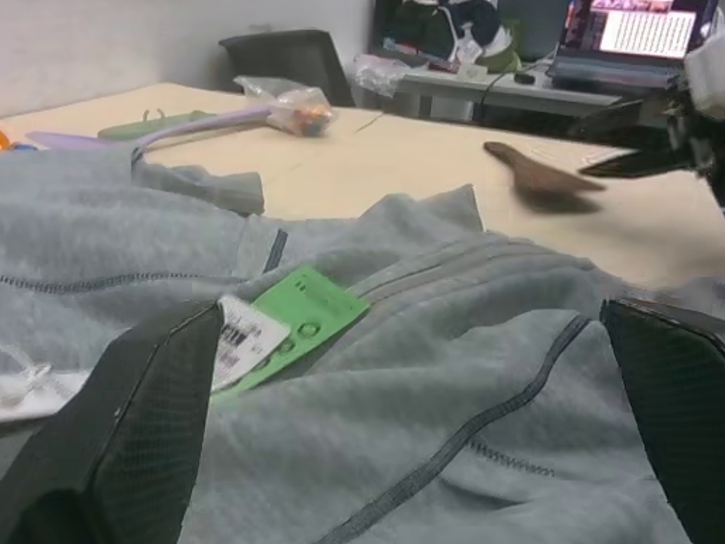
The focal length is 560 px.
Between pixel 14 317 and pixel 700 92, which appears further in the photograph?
pixel 700 92

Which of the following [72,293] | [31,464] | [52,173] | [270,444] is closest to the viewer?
[31,464]

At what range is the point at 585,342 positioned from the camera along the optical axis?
0.741 ft

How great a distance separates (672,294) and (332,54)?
101.9cm

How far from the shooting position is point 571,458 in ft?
0.642

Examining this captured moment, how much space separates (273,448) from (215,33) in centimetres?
87.5

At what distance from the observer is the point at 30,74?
0.643 m

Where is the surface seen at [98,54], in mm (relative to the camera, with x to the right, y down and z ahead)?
(-349, -288, 725)

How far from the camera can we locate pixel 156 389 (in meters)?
0.070

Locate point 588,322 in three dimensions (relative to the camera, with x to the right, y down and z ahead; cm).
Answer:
(9.4, 2.1, 23.4)

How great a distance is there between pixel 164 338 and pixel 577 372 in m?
0.179

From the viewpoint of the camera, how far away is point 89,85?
724 mm

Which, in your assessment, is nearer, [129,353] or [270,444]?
[129,353]

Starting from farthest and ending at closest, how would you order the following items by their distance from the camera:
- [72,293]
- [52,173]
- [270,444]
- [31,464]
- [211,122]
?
1. [211,122]
2. [52,173]
3. [72,293]
4. [270,444]
5. [31,464]

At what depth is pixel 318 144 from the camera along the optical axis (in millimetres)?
608

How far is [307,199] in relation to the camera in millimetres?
459

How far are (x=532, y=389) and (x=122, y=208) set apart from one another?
0.724ft

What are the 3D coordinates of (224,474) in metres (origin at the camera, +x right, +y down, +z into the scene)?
(-0.040, 0.059, 0.160)

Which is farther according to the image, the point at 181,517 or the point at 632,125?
the point at 632,125

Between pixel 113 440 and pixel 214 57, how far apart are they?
0.945 m

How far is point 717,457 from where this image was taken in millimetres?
71

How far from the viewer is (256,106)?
2.240 ft

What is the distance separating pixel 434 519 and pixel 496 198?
1.230 ft
